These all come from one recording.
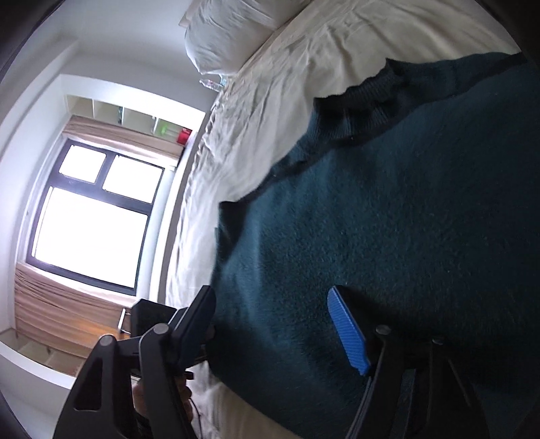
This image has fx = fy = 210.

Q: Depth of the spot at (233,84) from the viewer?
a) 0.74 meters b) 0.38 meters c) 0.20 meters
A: a
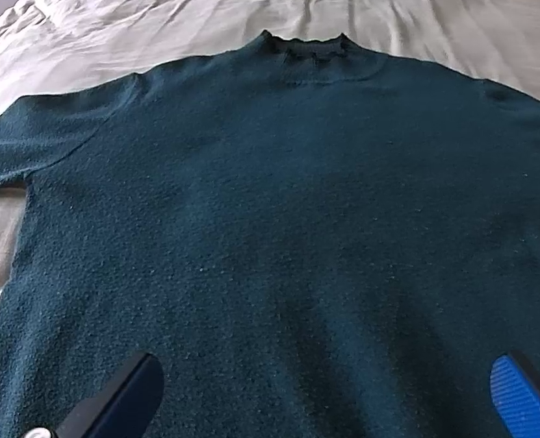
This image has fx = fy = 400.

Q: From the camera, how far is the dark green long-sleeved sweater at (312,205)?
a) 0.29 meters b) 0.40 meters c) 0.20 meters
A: a
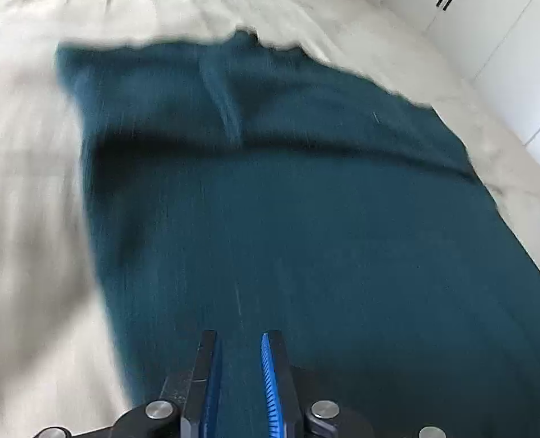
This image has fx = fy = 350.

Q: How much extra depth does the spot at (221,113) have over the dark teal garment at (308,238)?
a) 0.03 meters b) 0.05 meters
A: b
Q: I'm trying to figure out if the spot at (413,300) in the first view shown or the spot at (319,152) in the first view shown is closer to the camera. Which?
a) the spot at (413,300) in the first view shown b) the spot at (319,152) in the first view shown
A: a
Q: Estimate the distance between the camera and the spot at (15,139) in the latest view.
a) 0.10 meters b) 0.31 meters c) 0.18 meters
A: c
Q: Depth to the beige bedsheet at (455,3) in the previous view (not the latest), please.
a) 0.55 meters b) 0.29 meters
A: a
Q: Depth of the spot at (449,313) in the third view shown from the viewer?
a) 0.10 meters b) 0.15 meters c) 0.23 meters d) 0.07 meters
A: c
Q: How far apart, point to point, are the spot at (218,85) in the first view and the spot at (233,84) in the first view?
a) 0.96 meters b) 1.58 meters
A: a
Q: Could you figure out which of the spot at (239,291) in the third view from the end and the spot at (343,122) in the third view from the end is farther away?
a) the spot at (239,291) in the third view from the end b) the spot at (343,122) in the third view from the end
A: a
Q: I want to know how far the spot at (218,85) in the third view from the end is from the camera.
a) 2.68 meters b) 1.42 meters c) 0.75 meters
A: b
